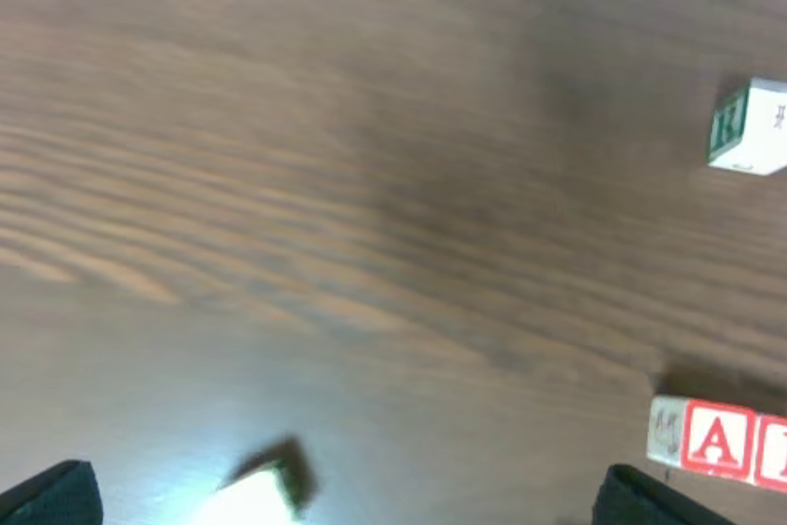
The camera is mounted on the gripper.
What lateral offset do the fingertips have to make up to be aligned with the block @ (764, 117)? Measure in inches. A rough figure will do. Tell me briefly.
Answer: The side offset from the fingertips to the block @ (764, 117) works out to 8 in right.
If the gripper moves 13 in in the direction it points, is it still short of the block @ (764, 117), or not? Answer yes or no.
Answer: no
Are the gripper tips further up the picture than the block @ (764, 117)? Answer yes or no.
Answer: No.
